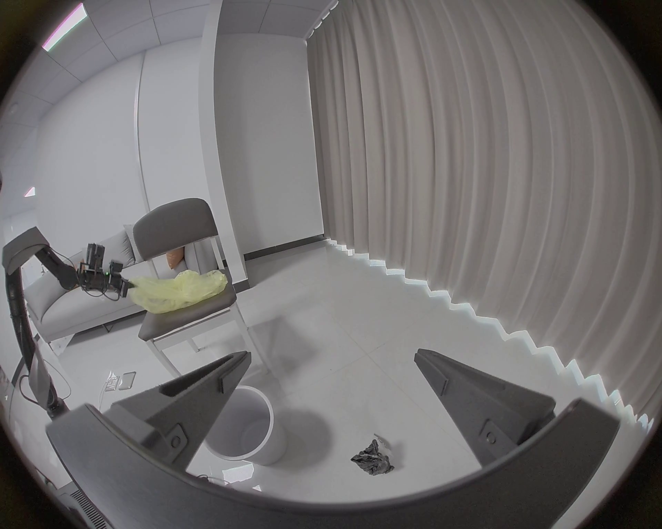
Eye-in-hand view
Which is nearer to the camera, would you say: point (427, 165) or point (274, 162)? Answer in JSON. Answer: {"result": "point (427, 165)"}
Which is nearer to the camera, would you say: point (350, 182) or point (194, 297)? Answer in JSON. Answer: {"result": "point (194, 297)"}
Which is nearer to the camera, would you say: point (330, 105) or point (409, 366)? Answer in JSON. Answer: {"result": "point (409, 366)"}
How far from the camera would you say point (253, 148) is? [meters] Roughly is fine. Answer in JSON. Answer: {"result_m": 1.7}
